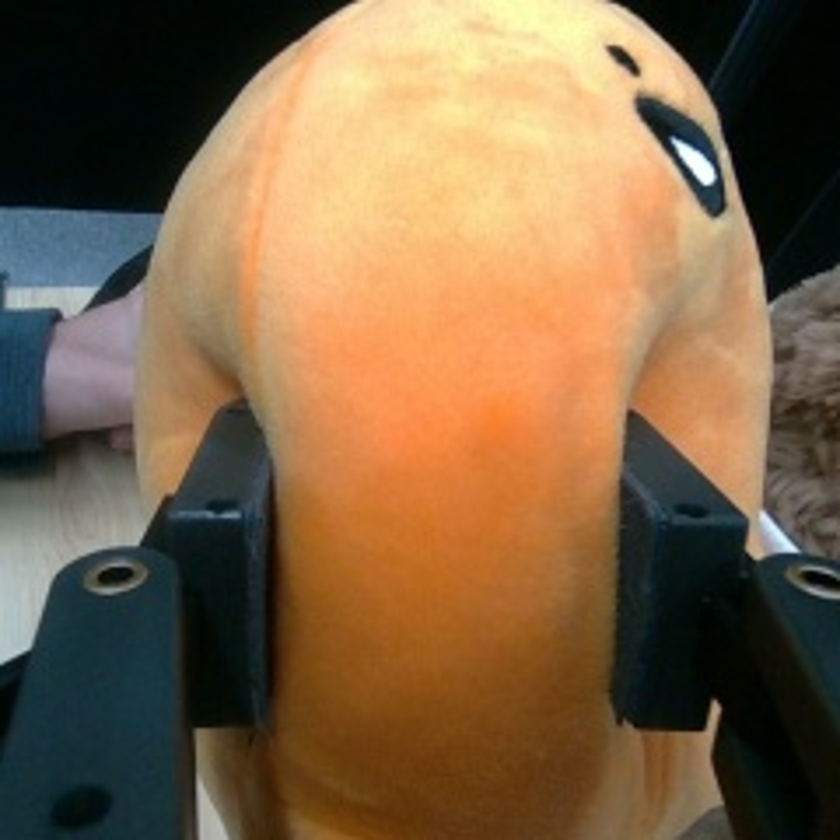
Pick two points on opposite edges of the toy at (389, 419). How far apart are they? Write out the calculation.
Physical size: about 9.4 cm
Endpoints: (138, 419), (764, 419)
Size in the image = 764 - 138 = 626 px
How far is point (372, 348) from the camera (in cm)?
8.0
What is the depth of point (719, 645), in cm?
7.5
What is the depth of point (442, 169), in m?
0.082
